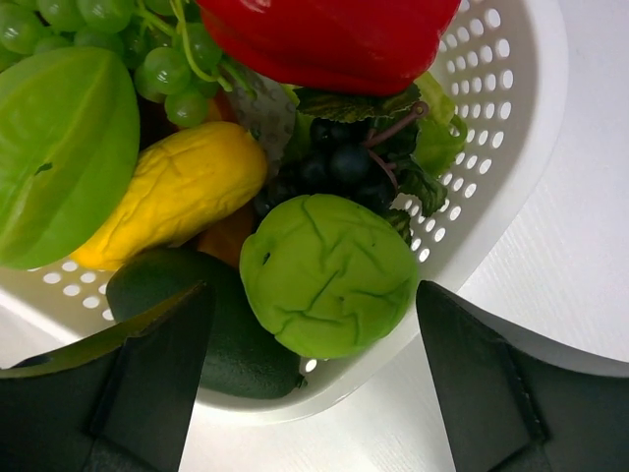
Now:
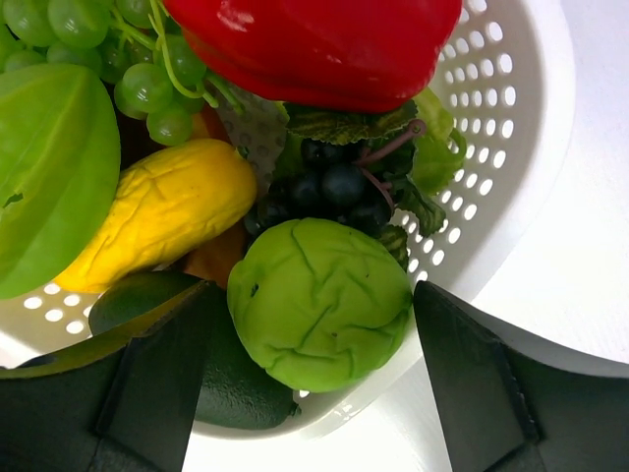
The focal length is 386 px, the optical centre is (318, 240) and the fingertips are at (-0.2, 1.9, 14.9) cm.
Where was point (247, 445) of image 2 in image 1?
[252, 420]
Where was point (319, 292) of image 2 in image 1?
[328, 258]
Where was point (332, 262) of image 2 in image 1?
[340, 231]
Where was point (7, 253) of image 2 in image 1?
[33, 221]
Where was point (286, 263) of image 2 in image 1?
[297, 231]
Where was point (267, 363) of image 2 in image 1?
[277, 327]
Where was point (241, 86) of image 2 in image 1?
[254, 69]
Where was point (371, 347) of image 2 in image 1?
[376, 314]
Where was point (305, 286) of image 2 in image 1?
[314, 252]
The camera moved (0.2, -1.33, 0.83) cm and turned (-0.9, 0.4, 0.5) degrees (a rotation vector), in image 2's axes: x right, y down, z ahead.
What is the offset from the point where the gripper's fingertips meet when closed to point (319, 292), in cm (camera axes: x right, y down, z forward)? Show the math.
In image 1: (328, 258)
Lens distortion: small
With the camera's turn undone = (328, 258) rotated by (0.9, -0.4, -0.5) degrees = (325, 252)
Disparity in y = 252 - 292 = -40 px
Pixels from centre = 252 - 240 = 12 px
Depth = (focal length · move down - pixels from centre · move ahead) / disparity = (386 · (-1.33) - 12 · 0.83) / (-40) = (-513.38 - 9.96) / (-40) = -523.34 / (-40) = 13.1 cm
Right of the camera = (x - centre x) · depth / focal length = (319 - 318) · 13.1 / 386 = 0.0 cm
Down from the camera = (y - centre y) · depth / focal length = (292 - 240) · 13.1 / 386 = 1.8 cm
From the fingertips = (right, down, depth) - fingertips = (0.0, 1.8, 13.1) - (-0.2, 1.9, 14.9) = (0.2, -0.1, -1.8) cm
Between the fingers? maybe
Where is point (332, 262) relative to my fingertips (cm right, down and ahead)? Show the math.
In image 1: (340, 231)
Lens distortion: small
With the camera's turn undone = (340, 231) rotated by (0.9, -0.4, -0.5) degrees = (337, 225)
Disparity in y = 225 - 262 = -37 px
Pixels from centre = 225 - 240 = -15 px
Depth = (focal length · move down - pixels from centre · move ahead) / disparity = (386 · (-1.33) - (-15) · 0.83) / (-37) = (-513.38 - (-12.45)) / (-37) = -500.93 / (-37) = 13.5 cm
Right of the camera = (x - centre x) · depth / focal length = (332 - 318) · 13.5 / 386 = 0.5 cm
Down from the camera = (y - centre y) · depth / focal length = (262 - 240) · 13.5 / 386 = 0.8 cm
From the fingertips = (right, down, depth) - fingertips = (0.5, 0.8, 13.5) - (-0.2, 1.9, 14.9) = (0.7, -1.1, -1.4) cm
Between the fingers? no
